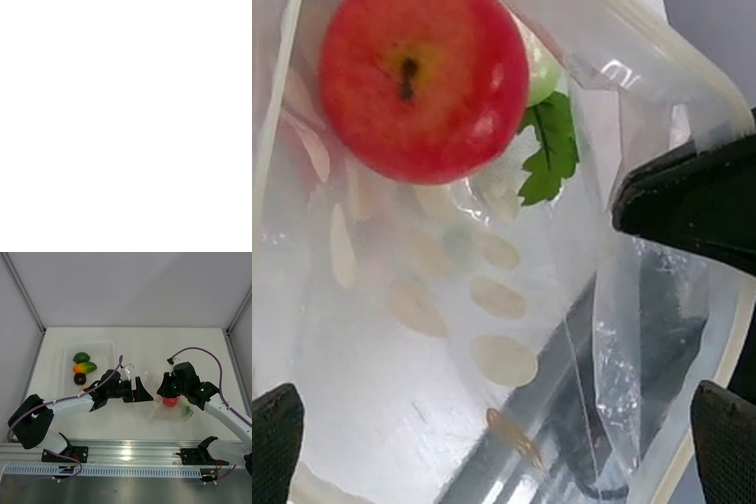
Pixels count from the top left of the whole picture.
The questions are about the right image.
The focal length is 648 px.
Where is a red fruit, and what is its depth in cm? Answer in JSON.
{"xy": [423, 71], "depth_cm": 23.8}
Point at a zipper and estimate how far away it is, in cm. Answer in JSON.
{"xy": [254, 219], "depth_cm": 24.1}
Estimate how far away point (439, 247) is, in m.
0.325
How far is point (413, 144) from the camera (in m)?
0.249
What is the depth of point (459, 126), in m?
0.246
